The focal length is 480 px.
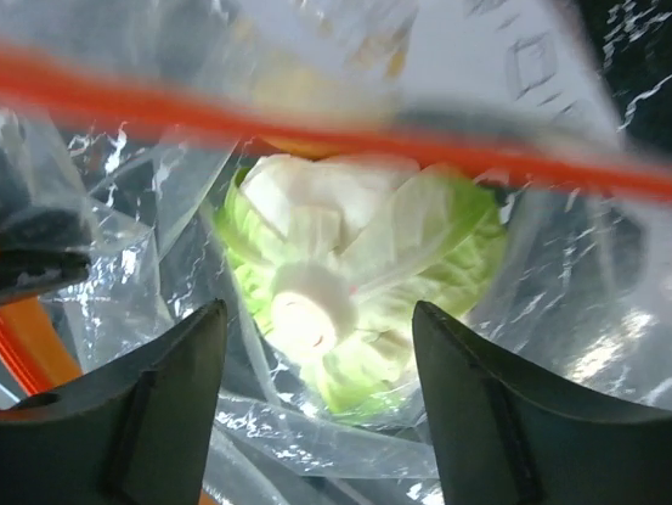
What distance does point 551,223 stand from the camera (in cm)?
23.3

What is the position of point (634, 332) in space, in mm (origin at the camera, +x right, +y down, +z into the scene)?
(148, 40, 237)

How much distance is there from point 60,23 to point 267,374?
0.246 m

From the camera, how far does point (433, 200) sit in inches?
6.99

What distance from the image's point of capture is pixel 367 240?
0.587ft

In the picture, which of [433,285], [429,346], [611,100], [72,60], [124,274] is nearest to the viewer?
[429,346]

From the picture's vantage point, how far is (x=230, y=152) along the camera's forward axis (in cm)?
26.8

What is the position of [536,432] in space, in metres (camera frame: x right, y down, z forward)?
(0.028, 0.025, 0.066)

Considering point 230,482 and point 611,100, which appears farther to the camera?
point 230,482

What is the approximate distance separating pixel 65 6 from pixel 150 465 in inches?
11.22

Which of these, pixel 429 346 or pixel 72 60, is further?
pixel 72 60

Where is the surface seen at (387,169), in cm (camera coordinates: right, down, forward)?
(1.9, -3.1, 18.1)

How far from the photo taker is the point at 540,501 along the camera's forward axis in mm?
67

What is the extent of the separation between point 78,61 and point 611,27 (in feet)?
0.921

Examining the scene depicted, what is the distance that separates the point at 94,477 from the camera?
64mm

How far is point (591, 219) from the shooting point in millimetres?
227

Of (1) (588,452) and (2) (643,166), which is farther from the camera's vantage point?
(2) (643,166)

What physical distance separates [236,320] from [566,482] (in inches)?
10.10

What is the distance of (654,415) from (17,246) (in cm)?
10.0

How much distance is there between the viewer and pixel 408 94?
0.762 feet

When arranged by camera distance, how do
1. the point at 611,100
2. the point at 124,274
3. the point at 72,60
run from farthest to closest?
1. the point at 124,274
2. the point at 72,60
3. the point at 611,100

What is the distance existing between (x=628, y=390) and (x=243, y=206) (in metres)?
0.215

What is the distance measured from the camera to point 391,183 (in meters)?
0.179
